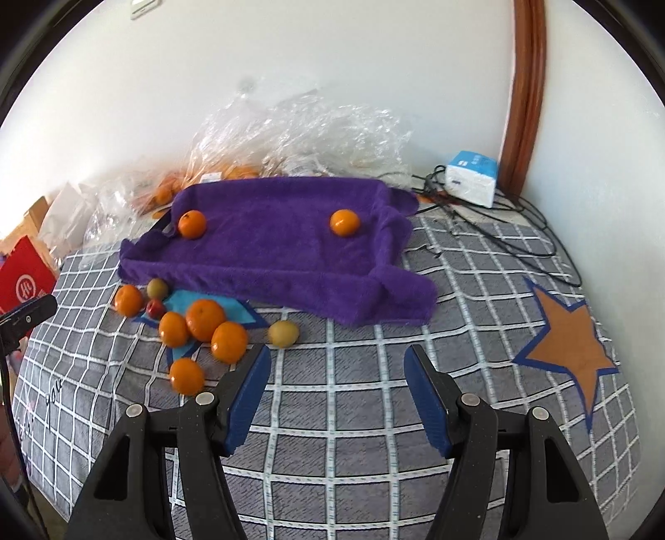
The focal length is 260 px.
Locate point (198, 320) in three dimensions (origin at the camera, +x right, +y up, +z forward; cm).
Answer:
(-12.4, -3.4, 20.2)

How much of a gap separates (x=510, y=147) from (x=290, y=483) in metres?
0.670

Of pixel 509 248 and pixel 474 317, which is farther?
pixel 509 248

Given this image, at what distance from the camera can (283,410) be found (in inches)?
6.83

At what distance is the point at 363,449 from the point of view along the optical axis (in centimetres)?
15.2

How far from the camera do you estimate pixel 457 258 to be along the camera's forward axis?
0.278 meters

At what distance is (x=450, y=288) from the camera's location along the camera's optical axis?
0.239 metres

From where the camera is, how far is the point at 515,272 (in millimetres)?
262

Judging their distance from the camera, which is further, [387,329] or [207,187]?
[207,187]

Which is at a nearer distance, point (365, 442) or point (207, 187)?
point (365, 442)

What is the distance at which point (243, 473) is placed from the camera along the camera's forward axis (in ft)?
0.443

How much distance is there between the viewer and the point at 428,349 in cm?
20.4

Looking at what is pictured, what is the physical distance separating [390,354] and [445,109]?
49.3 cm

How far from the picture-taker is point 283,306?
0.240 metres

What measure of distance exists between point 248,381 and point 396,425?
5.12 inches

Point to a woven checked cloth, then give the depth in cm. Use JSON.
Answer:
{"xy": [353, 407], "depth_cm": 17.6}

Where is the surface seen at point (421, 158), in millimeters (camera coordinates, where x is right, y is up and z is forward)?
(180, 268, 483)

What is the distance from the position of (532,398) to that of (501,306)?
0.340 ft
